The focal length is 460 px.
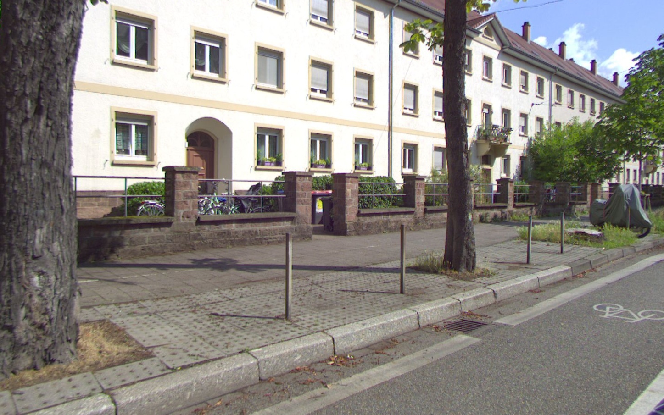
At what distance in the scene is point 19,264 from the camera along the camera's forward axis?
6.74m

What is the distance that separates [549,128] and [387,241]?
27059mm

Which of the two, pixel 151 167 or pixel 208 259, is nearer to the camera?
pixel 208 259

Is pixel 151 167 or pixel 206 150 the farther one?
pixel 206 150

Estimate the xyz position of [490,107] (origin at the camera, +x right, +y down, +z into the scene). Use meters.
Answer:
(10.14, -6.21, 29.80)

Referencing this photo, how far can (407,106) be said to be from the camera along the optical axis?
23.9 m

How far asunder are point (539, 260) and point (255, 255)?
18.2 feet

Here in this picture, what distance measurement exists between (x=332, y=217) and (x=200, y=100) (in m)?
6.43

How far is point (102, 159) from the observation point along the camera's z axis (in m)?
13.1

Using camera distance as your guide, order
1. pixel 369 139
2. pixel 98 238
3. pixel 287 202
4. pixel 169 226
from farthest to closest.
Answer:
pixel 369 139 → pixel 287 202 → pixel 169 226 → pixel 98 238

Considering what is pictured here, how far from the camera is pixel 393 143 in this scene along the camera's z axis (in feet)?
74.4

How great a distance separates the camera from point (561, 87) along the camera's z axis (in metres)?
37.9

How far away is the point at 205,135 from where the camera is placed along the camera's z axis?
17.1 meters

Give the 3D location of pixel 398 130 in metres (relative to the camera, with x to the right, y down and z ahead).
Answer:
(3.32, -3.70, 23.01)

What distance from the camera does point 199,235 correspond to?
29.1 ft

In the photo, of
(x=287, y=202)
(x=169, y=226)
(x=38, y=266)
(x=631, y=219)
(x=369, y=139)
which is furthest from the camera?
(x=369, y=139)

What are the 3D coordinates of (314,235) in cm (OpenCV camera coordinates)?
(-47, 67, 1156)

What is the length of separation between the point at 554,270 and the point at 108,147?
39.4 feet

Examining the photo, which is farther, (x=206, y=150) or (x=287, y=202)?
(x=206, y=150)

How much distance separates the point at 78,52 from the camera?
3413 millimetres

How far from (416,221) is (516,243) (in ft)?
10.9

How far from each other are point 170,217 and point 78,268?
1.93m

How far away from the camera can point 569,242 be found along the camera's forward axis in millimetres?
11288
